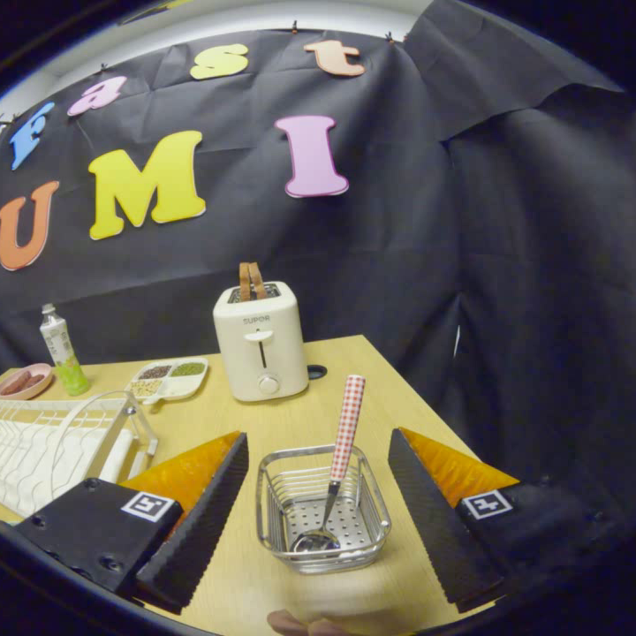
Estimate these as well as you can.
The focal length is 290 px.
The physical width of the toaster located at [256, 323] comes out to 0.121 meters.
